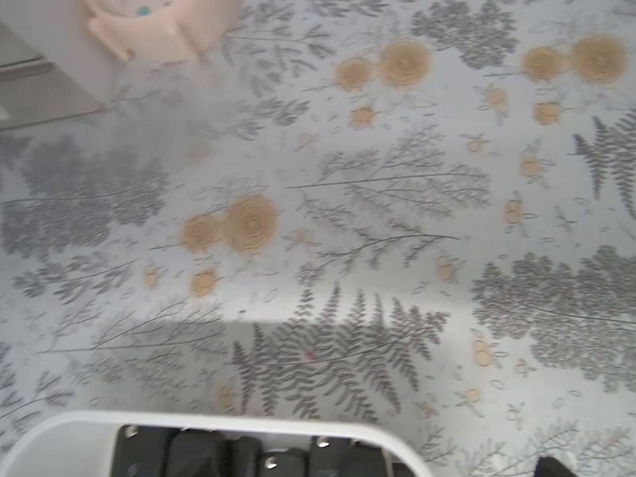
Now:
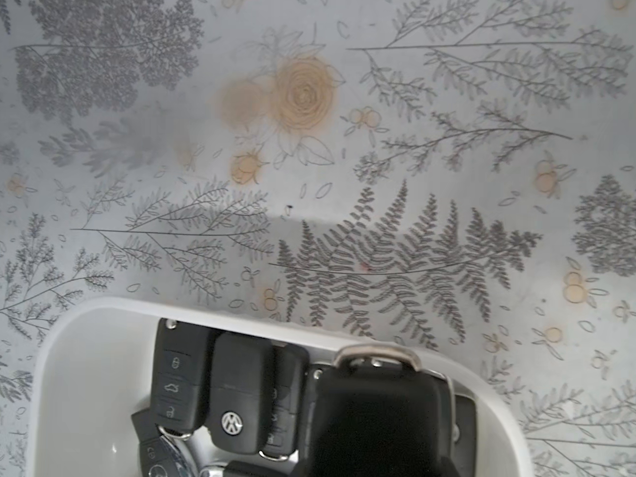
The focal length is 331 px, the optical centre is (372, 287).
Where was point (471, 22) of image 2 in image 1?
[375, 164]
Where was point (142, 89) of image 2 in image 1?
[114, 228]
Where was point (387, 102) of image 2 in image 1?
[318, 223]
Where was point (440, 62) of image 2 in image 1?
[355, 192]
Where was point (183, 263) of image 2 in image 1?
[143, 372]
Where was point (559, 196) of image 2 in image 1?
[457, 281]
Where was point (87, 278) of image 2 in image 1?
[47, 398]
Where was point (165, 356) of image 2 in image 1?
[122, 465]
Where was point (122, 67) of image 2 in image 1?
[98, 212]
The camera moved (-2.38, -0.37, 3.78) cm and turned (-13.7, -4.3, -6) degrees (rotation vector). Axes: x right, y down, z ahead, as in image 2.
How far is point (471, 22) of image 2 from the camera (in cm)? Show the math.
In image 1: (375, 164)
Lens distortion: small, but non-square pixels can throw off triangulation
Estimated depth ≈ 18.8 cm
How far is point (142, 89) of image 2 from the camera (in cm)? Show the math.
In image 1: (114, 228)
Lens distortion: small, but non-square pixels can throw off triangulation
Estimated depth ≈ 22.8 cm
